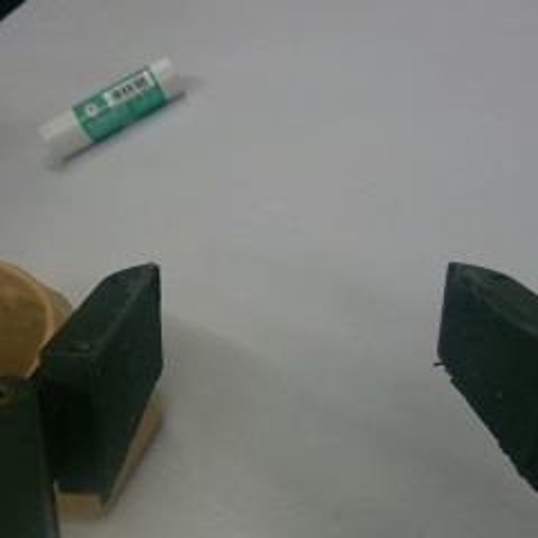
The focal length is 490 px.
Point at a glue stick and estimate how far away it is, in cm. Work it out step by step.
Pixel: (140, 95)
Edge pixels: (51, 144), (175, 72)
Apparent size = √((175 - 51)² + (144 - 72)²) = 143 px
True size ≈ 9.2 cm
Depth = focal length × true size / apparent size = 490 × 9.2 / 143 = 31.5 cm
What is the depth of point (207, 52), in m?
0.351
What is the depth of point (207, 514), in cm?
17.1
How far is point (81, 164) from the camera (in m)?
0.317
